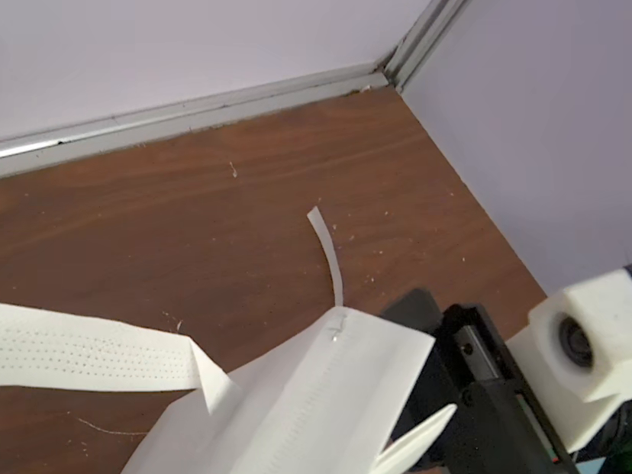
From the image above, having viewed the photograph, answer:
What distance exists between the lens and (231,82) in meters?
0.651

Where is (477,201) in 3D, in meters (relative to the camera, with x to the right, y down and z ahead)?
(0.191, -0.033, 0.766)

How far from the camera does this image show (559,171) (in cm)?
72.9

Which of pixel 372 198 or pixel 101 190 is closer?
pixel 101 190

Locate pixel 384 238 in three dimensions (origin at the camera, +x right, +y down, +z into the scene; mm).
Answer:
(70, 7, 648)

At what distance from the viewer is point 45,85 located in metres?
0.473

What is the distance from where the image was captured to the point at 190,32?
1.803 ft

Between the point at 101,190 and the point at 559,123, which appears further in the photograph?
the point at 559,123

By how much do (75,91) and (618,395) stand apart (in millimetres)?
485

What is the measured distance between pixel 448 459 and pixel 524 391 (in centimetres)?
4.9

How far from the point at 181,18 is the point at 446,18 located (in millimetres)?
380

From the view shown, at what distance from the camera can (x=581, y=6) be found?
690 millimetres

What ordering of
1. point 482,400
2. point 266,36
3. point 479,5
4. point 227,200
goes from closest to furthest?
point 482,400
point 227,200
point 266,36
point 479,5

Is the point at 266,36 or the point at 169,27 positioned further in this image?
the point at 266,36

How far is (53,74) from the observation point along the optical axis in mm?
470

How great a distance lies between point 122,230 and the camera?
48.1 cm

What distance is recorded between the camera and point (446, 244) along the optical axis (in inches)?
27.25

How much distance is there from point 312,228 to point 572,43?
1.082ft

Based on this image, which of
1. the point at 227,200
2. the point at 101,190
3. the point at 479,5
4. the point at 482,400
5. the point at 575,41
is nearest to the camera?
the point at 482,400

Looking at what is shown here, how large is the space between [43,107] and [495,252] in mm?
552

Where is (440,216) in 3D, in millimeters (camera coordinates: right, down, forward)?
(140, -16, 716)

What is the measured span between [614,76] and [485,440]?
1.739 ft

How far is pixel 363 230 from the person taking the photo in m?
0.638
